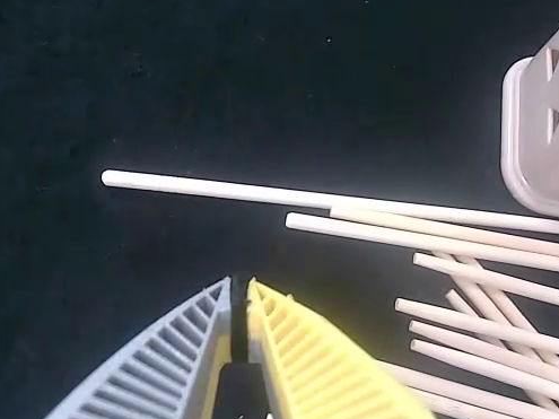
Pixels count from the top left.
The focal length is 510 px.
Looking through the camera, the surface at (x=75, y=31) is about 8.4 in away.
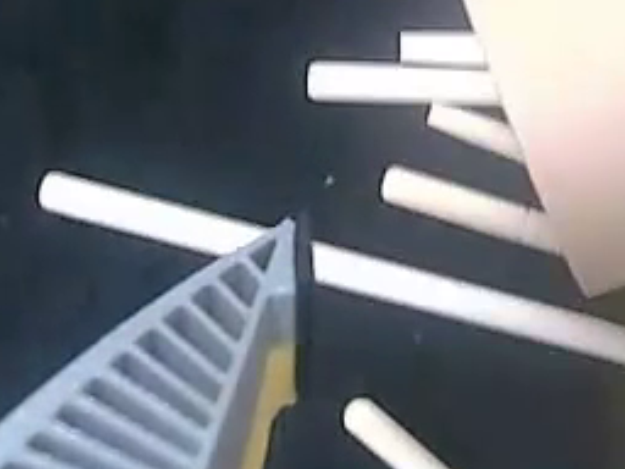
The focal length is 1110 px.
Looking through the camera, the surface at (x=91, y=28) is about 7.4 in away.
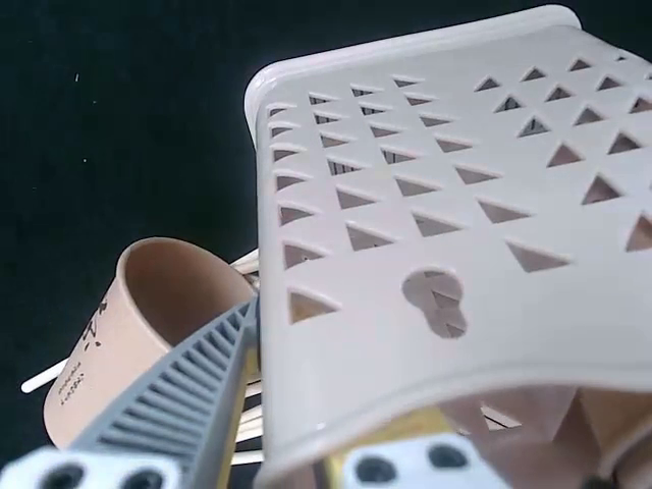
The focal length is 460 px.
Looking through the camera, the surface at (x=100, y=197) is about 8.7 in away.
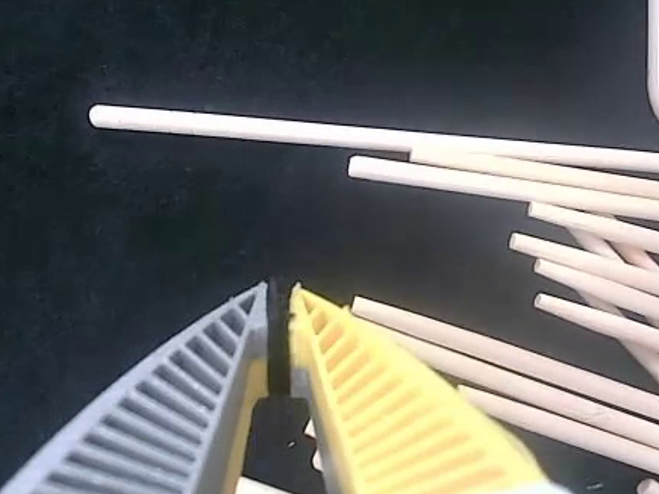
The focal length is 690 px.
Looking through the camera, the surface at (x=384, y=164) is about 7.4 in away.
